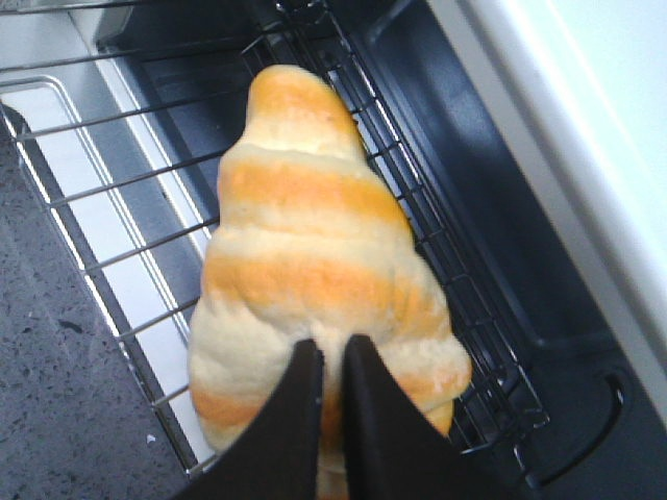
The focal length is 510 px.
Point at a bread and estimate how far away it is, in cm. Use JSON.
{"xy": [311, 257], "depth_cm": 11.6}
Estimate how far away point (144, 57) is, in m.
0.235
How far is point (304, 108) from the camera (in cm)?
14.2
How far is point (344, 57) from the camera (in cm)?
31.0
